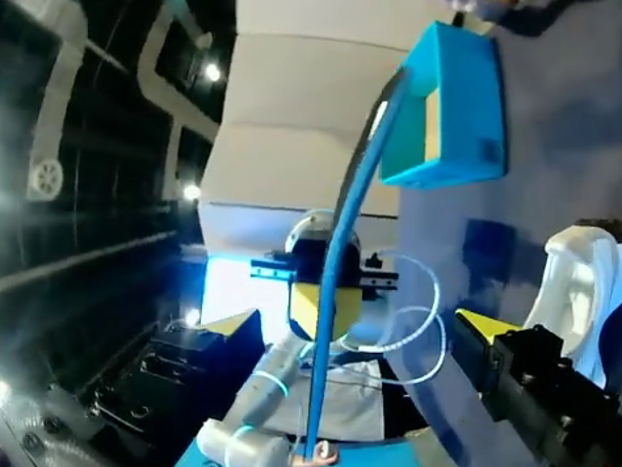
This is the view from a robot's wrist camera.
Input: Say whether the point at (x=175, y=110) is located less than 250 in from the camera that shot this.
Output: yes
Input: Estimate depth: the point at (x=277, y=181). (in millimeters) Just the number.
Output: 1936
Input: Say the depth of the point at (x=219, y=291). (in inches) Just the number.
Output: 76.0
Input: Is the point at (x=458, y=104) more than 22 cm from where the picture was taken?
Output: yes
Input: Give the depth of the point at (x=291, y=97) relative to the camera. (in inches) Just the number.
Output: 79.6
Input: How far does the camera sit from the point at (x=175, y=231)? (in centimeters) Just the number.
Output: 550.2
